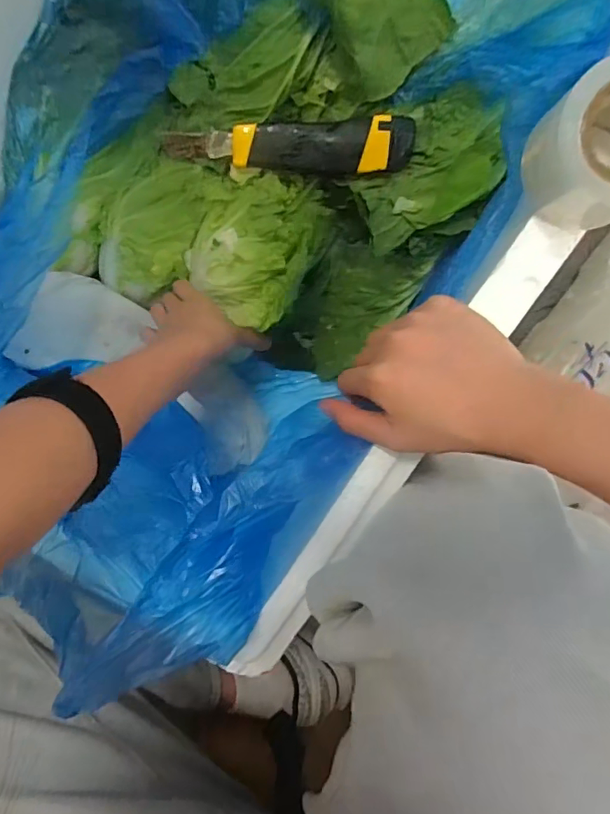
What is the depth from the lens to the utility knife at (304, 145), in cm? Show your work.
Edges: (165, 153), (416, 136)
Real size across the line of sight ~ 20.2 cm
Apparent size = sqrt((416 - 165)**2 + (153 - 136)**2) = 252 px
Focal length ~ 510 px
Depth = focal length * real size / apparent size = 510 * 20.2 / 252 = 40.9 cm
